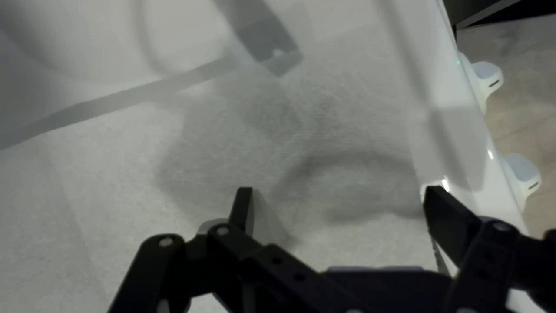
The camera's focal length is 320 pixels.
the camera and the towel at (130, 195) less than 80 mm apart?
no
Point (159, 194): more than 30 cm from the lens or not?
no
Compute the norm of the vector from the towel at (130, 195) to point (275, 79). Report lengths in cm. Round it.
approx 11 cm
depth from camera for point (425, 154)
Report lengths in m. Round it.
0.16 m or so.
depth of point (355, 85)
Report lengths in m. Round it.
It's about 0.16 m away.
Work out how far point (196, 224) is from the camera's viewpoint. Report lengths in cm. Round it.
18 cm.
